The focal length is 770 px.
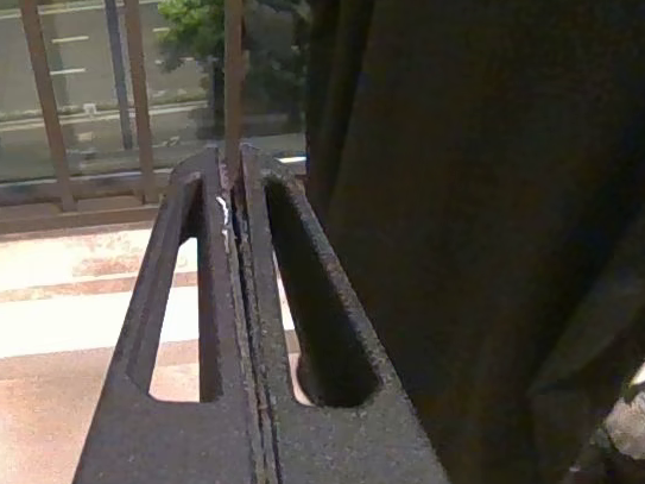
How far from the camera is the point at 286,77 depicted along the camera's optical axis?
106.3 centimetres

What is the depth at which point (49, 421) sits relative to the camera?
3.971ft

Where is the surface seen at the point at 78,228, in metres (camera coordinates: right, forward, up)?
(-0.364, 1.128, 0.019)

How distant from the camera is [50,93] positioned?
3.230ft

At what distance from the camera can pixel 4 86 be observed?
3.194 feet

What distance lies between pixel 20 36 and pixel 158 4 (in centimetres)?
18.1

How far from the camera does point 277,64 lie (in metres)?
1.043

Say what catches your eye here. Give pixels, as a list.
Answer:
- black garment (586,123)

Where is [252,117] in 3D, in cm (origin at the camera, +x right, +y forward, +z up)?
(-9.9, 110.9, 18.0)

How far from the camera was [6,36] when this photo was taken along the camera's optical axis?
0.915 m

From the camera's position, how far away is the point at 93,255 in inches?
43.91

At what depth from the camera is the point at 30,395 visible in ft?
4.057
